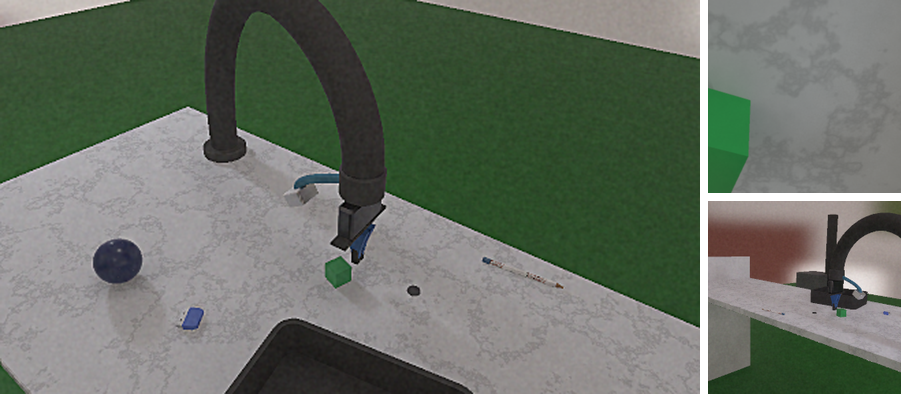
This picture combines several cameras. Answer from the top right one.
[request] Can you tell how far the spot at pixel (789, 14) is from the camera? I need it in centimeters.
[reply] Around 10.2 centimeters
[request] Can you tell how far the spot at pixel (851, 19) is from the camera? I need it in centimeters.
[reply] Around 10.6 centimeters
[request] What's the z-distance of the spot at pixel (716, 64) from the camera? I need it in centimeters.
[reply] Around 10.9 centimeters
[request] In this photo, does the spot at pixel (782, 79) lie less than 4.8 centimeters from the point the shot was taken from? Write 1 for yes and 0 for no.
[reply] 0
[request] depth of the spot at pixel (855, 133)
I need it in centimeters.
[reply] Around 13.6 centimeters
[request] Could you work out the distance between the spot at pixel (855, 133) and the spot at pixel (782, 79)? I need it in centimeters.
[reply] Around 4.1 centimeters
